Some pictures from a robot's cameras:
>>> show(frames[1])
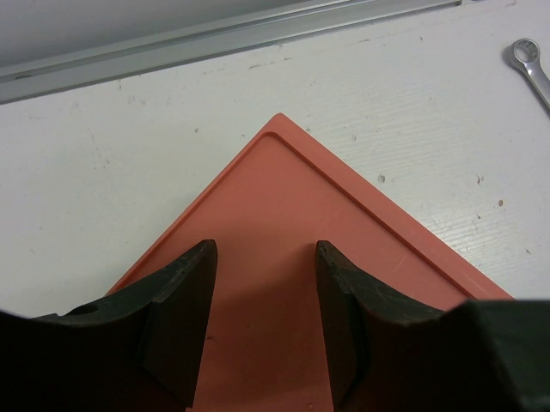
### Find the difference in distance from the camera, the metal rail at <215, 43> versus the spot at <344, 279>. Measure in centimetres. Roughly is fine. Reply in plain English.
My estimate is 25 cm.

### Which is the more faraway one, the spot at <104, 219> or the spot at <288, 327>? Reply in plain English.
The spot at <104, 219> is further away.

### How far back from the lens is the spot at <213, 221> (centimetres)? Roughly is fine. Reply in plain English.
Its depth is about 16 cm.

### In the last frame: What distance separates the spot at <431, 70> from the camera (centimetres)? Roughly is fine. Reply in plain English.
Estimated at 33 cm.

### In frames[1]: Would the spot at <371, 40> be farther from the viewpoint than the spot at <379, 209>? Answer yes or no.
yes

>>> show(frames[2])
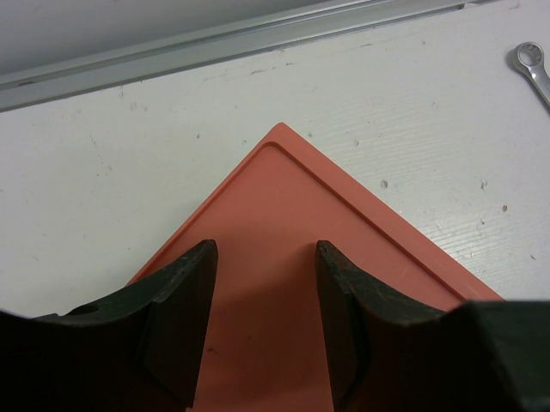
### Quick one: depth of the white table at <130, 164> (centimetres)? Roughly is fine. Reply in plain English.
32 cm or so.

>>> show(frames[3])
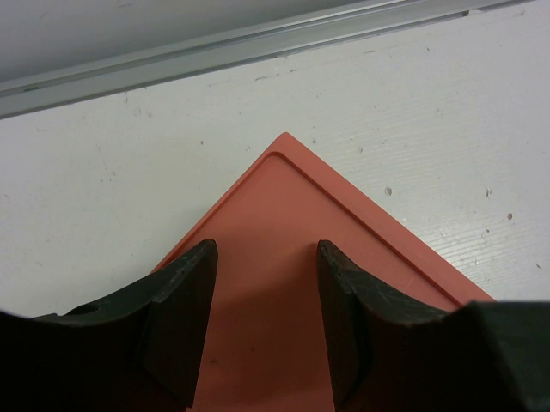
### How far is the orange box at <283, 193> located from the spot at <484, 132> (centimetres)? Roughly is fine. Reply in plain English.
25 cm

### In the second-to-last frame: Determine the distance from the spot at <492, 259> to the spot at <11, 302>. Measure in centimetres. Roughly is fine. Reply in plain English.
I get 42 cm.

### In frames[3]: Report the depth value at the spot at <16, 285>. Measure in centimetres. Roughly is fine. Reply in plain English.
I'd say 30 cm.

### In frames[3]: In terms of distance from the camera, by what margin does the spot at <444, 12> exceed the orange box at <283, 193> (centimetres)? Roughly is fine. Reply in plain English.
Roughly 19 cm.

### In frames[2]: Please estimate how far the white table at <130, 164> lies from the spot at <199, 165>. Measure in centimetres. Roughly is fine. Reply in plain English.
I get 7 cm.

